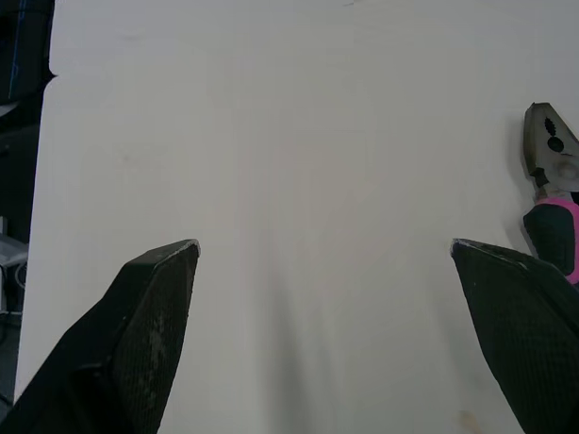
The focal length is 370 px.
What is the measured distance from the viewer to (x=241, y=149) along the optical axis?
0.25 meters

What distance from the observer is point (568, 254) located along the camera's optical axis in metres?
0.17

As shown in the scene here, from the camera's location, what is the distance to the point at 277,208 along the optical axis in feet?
0.74

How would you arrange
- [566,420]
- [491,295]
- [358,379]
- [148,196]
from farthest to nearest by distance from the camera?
[148,196] → [358,379] → [491,295] → [566,420]

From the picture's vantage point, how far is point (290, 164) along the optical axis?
0.772ft

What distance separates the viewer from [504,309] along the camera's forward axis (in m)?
0.08

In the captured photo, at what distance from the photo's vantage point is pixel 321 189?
224 millimetres

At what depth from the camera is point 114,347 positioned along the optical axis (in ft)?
0.19

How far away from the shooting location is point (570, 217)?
17.2cm

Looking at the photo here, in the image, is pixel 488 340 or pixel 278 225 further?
pixel 278 225

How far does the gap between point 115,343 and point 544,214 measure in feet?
0.63

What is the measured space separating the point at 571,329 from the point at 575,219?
144 mm

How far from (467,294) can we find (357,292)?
0.339ft

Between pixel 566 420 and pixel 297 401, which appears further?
pixel 297 401

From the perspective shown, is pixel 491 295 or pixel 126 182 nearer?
pixel 491 295

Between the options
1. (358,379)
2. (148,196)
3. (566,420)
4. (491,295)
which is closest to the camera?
(566,420)

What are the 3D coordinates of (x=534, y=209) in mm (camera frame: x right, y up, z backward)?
(121, 3, -181)

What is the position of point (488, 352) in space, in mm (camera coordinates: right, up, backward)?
(46, -31, -85)

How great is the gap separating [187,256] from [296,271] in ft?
0.39

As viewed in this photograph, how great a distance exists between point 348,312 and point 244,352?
0.06m

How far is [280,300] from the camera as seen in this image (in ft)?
0.67

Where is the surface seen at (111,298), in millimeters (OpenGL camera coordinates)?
(-32, -15, -67)
